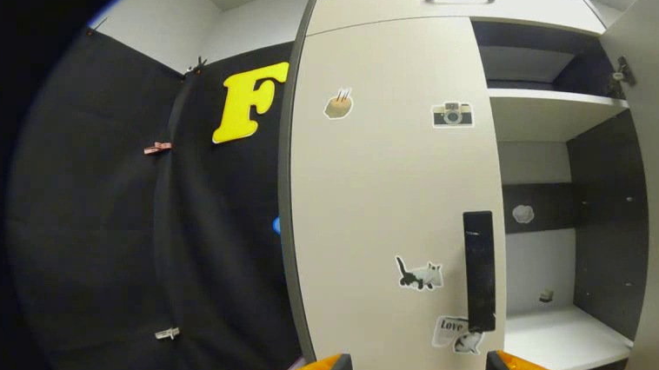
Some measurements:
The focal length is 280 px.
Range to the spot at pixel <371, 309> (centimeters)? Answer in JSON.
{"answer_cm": 29.6}
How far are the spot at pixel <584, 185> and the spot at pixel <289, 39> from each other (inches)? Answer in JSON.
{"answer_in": 45.0}
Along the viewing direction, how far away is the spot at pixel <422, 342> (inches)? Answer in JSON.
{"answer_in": 10.5}
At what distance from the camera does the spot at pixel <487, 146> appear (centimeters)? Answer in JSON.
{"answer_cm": 27.6}
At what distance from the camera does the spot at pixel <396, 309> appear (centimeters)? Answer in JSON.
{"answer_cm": 28.5}
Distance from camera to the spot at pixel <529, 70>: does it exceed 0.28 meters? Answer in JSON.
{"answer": true}
